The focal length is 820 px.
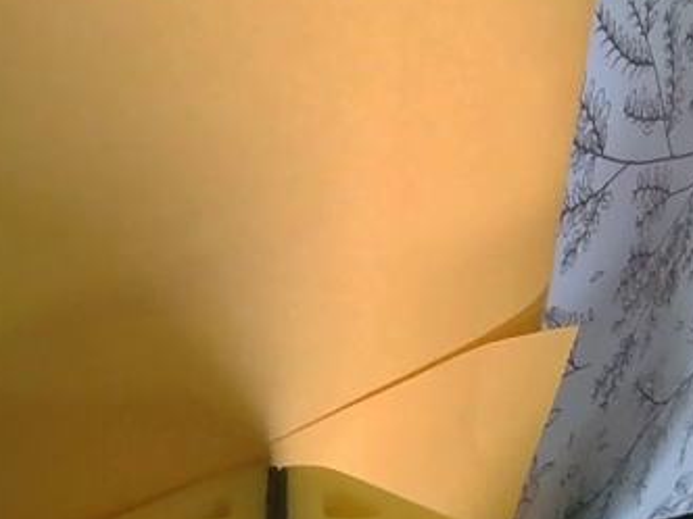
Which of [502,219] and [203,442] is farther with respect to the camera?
[502,219]

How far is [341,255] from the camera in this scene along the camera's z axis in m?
0.094

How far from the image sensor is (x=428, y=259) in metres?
0.108

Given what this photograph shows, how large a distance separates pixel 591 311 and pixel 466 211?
57 mm

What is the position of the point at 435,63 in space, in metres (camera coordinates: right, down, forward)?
(0.010, -0.023, 0.097)

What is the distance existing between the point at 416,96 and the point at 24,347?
5.3cm

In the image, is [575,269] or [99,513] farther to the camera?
[575,269]

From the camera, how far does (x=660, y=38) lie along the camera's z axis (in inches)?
5.75

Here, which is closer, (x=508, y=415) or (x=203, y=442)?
(x=203, y=442)

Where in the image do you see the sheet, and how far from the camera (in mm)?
(253,80), 76 mm

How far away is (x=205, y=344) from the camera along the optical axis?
0.082 metres

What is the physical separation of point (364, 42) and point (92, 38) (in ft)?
0.109

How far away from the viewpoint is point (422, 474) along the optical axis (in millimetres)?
124

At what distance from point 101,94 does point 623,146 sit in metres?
0.107

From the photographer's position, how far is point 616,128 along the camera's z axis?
0.470 ft

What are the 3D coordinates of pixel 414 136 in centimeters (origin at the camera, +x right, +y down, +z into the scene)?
(0.8, -1.5, 9.8)

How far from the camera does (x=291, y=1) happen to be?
0.077m

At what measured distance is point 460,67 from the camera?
0.101 metres
